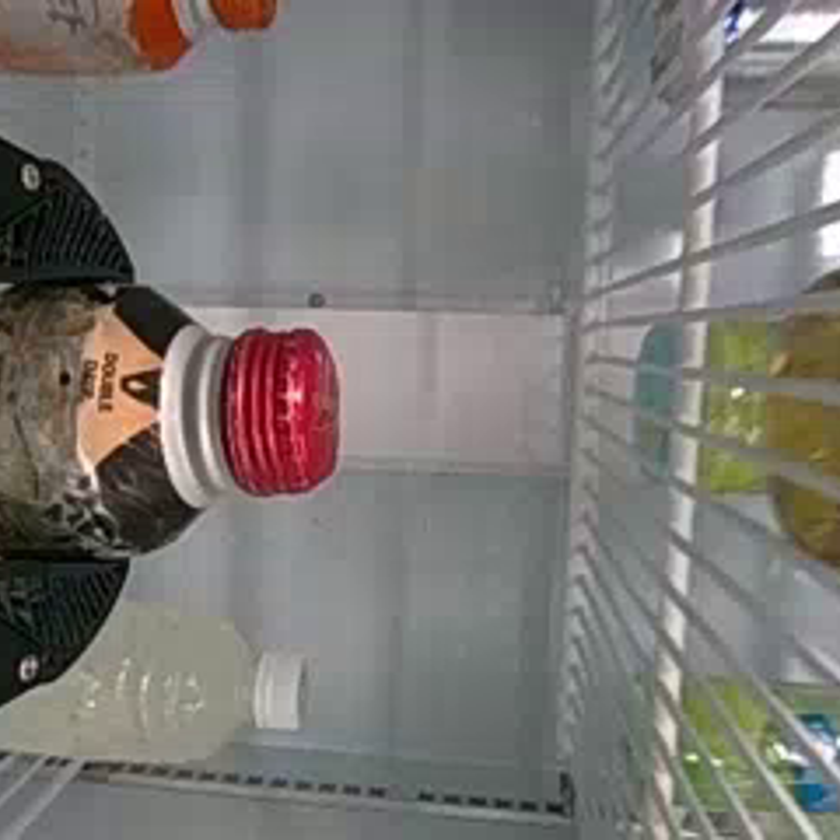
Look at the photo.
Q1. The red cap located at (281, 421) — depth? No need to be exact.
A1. Measured from the camera, the red cap located at (281, 421) is 13 centimetres away.

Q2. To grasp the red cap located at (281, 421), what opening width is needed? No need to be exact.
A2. The real width of the red cap located at (281, 421) is roughly 2 centimetres.

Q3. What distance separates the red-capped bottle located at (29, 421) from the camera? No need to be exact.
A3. The depth of the red-capped bottle located at (29, 421) is 13 centimetres.

